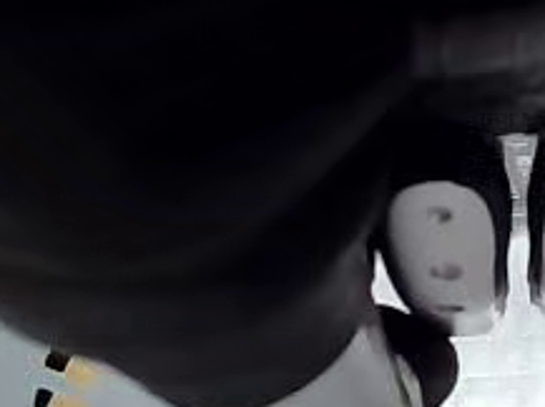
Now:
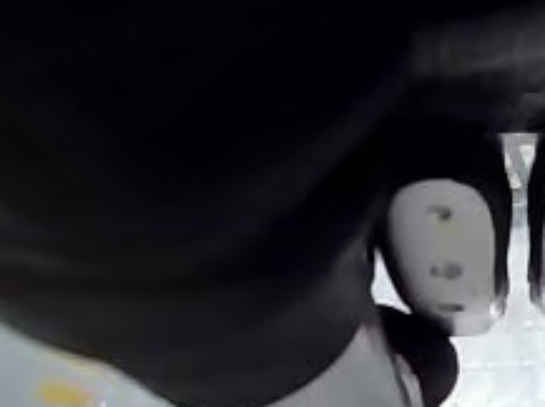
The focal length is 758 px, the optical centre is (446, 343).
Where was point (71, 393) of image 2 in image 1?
hidden
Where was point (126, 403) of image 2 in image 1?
hidden
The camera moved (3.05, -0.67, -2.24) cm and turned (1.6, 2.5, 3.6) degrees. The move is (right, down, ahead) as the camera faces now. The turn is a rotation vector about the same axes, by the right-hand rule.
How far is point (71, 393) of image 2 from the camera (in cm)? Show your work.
Match in image 1: hidden, so can't triangulate
Depth by eye ~ 25.7 cm
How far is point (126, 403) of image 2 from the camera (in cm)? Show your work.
Match in image 1: hidden, so can't triangulate
Depth by eye ~ 27.9 cm
